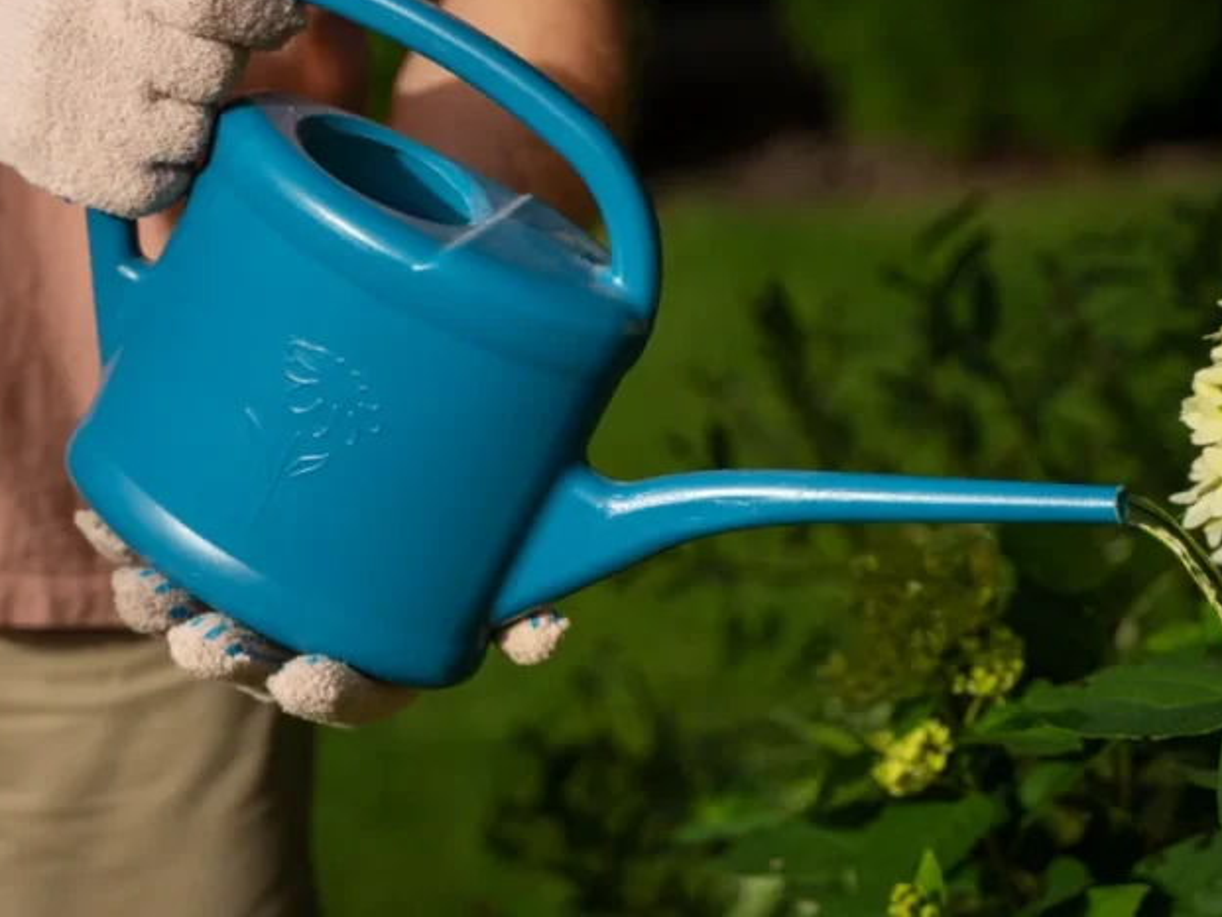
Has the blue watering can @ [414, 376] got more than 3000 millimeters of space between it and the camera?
No.
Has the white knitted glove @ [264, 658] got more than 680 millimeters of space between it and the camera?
Yes.
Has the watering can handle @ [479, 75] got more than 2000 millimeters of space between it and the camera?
No.
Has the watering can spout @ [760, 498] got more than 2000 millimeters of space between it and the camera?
No.
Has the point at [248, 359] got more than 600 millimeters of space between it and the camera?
Yes.
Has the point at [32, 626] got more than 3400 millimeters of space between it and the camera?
No.
